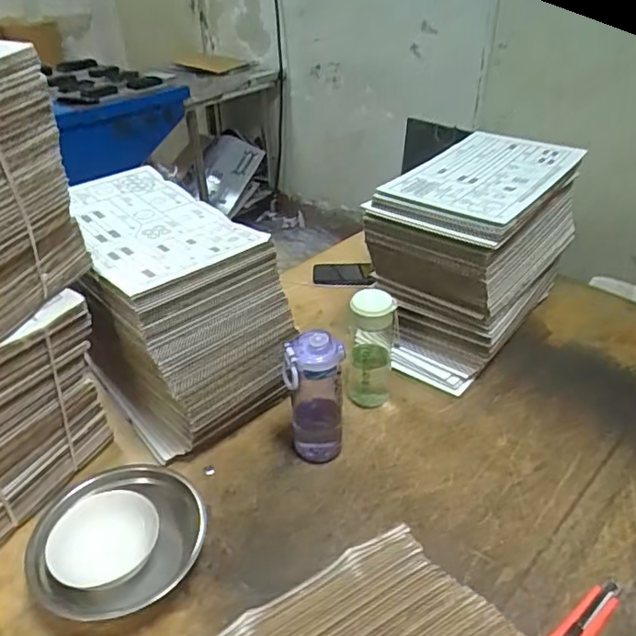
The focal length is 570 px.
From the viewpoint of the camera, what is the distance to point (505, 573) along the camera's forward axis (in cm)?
72.6

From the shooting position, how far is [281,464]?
890mm

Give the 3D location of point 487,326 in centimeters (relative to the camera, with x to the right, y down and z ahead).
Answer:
(28.2, 1.5, 95.3)

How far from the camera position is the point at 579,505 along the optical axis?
2.646 ft

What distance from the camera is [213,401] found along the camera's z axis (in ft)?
2.751

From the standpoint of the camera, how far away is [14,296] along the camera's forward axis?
2.191ft

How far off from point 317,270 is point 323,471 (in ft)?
2.028

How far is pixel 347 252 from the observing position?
1397mm

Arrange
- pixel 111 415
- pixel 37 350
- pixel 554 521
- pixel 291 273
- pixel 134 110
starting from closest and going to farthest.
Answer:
pixel 37 350 < pixel 554 521 < pixel 111 415 < pixel 291 273 < pixel 134 110

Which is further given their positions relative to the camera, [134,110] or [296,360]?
[134,110]

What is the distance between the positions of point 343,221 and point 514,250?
2003 millimetres

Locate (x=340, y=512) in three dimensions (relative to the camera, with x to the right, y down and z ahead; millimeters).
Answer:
(32, 274, 807)

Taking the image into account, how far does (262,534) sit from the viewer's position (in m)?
0.780

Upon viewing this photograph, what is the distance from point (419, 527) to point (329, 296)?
1.855 ft

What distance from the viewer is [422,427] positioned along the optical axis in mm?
937

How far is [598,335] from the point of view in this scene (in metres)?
1.118

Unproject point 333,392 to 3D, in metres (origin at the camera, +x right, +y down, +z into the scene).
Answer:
(0.023, 0.116, 0.886)

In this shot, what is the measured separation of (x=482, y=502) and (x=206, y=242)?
0.548m

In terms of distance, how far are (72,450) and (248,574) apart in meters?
0.322

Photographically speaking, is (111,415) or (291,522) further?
(111,415)

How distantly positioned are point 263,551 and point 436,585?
335 mm

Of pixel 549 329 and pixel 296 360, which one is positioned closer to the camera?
pixel 296 360

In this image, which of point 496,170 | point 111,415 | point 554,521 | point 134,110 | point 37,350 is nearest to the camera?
point 37,350
